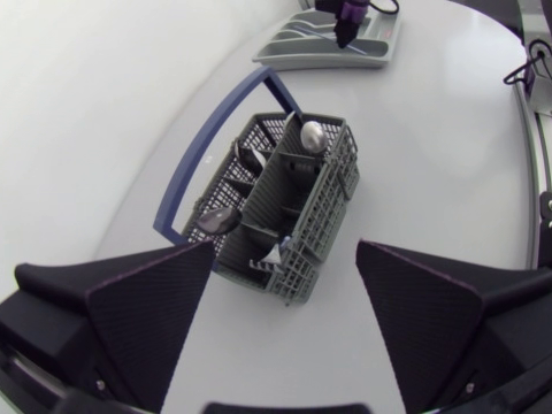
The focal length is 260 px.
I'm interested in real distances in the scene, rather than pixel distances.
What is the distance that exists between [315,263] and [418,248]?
0.14m

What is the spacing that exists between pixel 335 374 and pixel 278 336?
93 mm

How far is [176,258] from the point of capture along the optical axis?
0.248 ft

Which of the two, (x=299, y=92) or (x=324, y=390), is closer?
(x=324, y=390)

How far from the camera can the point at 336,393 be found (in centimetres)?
25.6

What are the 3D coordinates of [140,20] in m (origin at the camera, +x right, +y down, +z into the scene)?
(-0.406, -0.534, 0.540)

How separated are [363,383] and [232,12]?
1.15 meters

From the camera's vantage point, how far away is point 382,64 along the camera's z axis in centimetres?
45.9

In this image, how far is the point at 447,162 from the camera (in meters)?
0.33

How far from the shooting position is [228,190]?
0.37 meters

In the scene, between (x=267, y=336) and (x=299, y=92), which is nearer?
(x=267, y=336)

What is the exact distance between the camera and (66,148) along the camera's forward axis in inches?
19.43

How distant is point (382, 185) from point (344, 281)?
149mm

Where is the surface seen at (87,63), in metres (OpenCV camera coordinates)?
(-0.498, -0.358, 0.470)

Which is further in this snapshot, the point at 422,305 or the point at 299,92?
the point at 299,92

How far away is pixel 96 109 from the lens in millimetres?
535

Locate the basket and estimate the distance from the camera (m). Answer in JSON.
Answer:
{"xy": [320, 237], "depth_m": 0.304}

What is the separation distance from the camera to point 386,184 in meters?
0.36
